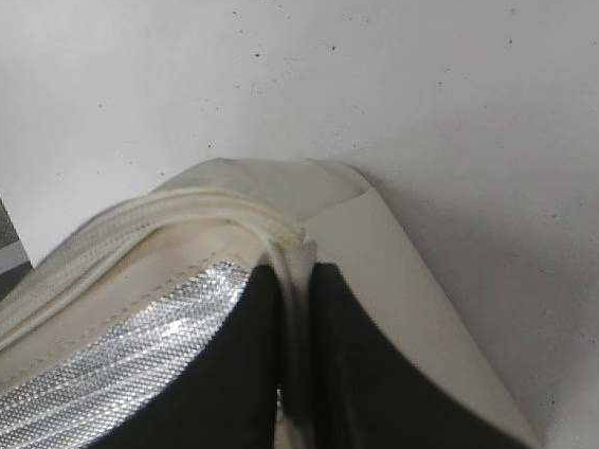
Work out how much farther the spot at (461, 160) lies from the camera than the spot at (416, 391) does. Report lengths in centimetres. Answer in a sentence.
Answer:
The range offset of the spot at (461, 160) beyond the spot at (416, 391) is 14.4 centimetres.
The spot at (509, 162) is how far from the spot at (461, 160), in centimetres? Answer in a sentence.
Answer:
In the real scene, the spot at (461, 160) and the spot at (509, 162) are separated by 1.8 centimetres, point to point.
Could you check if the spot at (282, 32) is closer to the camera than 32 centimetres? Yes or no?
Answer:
Yes
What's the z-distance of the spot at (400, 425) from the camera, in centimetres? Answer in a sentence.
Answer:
In this image, the depth of the spot at (400, 425) is roughly 6.4 centimetres.
